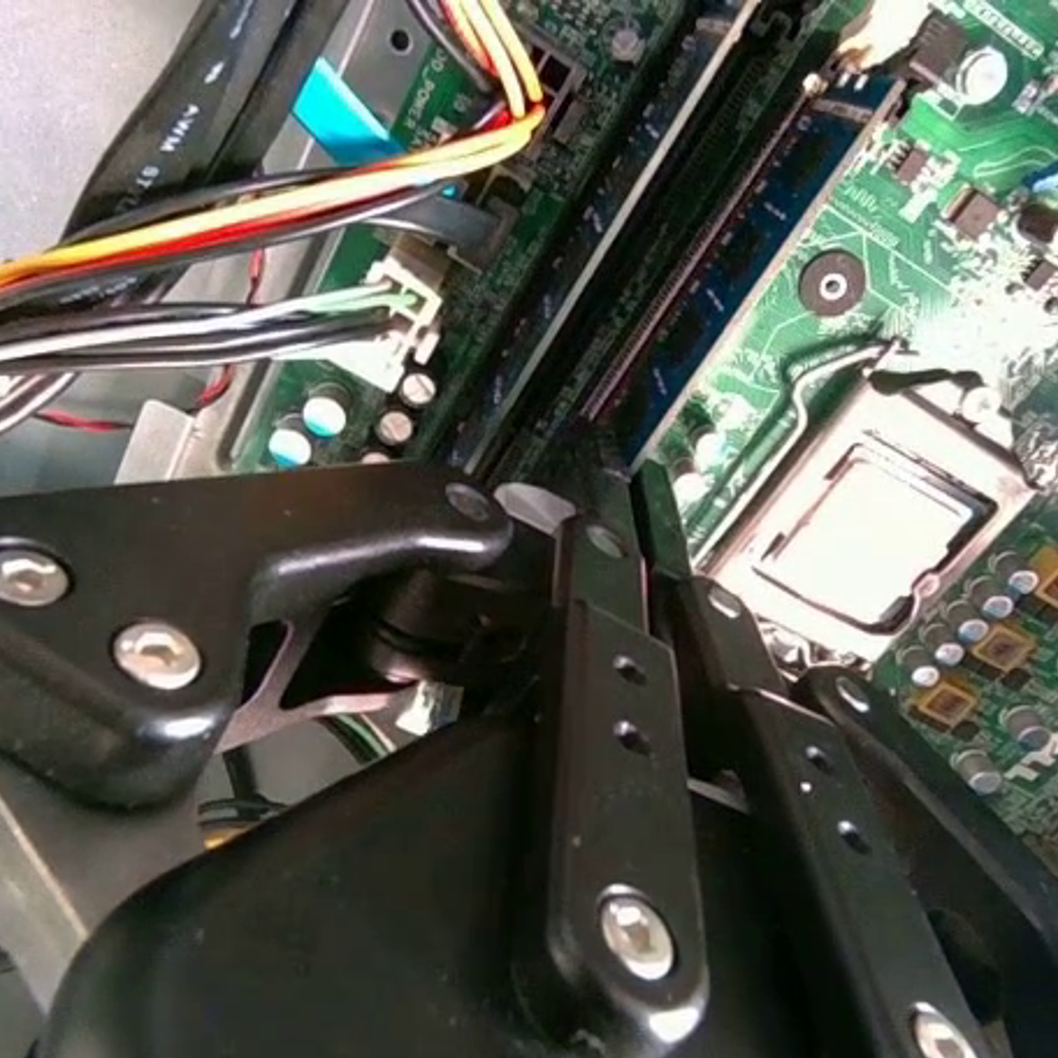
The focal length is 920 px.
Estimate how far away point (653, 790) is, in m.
0.082
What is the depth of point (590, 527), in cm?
12.9
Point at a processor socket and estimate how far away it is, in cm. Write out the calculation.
Position in the image: (854, 532)
Endpoints: (776, 620), (956, 420)
Span in the image = sqrt((956 - 776)**2 + (620 - 420)**2) = 269 px
True span ~ 5.4 cm
Depth = focal length * true span / span in the image = 920 * 5.4 / 269 = 18.5 cm
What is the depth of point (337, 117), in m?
0.115
